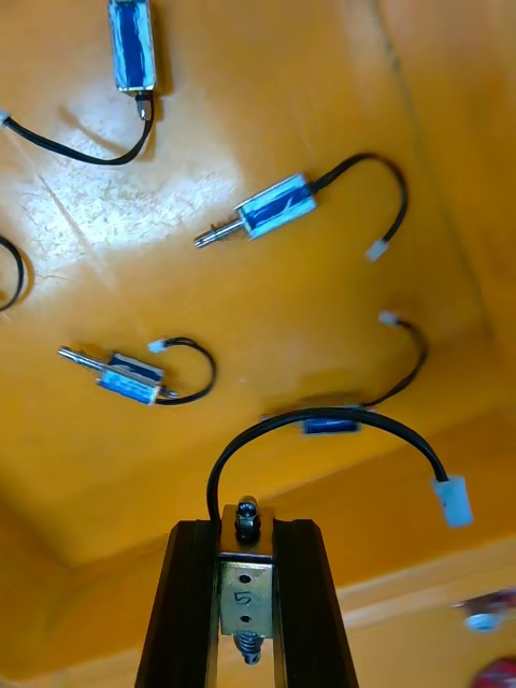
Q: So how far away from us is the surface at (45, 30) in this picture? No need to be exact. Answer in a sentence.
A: I'd say 16 cm.
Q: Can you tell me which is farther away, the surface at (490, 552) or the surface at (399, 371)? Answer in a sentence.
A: The surface at (399, 371) is the farther one.
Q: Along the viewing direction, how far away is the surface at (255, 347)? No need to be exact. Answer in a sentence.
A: It's 21 cm away.
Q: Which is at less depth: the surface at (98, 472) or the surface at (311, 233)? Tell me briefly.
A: The surface at (311, 233), it seems.
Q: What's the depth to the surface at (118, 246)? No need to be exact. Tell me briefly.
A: Estimated at 20 cm.
